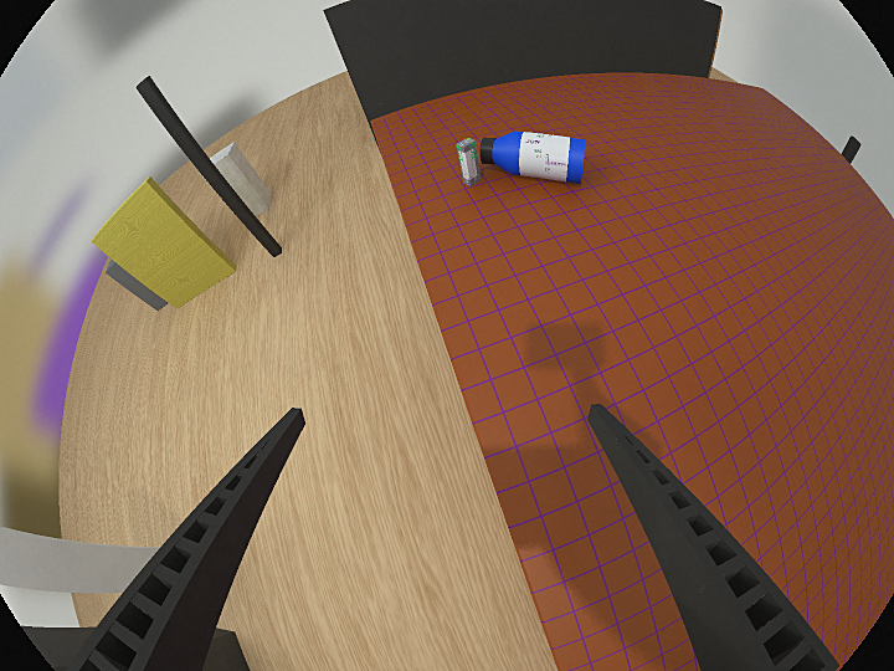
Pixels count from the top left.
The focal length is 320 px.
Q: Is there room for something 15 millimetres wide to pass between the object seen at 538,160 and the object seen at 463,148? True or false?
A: false
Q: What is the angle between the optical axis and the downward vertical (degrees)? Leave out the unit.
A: 28
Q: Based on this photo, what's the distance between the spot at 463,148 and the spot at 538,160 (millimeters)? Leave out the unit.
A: 73
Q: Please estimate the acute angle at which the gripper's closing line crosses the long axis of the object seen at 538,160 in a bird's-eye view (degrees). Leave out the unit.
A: 19
